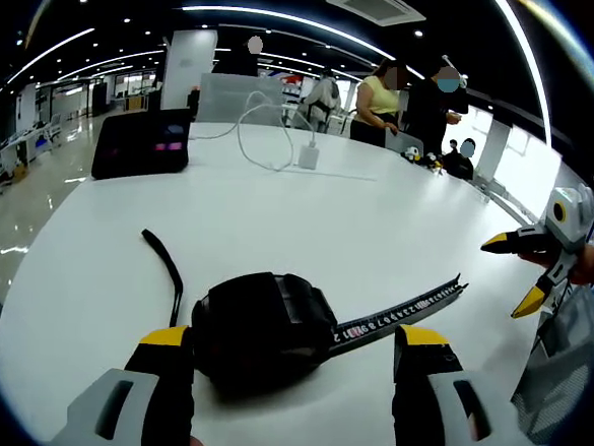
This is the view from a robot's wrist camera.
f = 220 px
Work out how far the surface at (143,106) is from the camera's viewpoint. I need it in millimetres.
3622
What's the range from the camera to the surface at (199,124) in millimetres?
833
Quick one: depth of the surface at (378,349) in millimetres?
165
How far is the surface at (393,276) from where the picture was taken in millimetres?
256
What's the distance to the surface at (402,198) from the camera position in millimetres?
523
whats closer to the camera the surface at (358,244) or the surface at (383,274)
surface at (383,274)
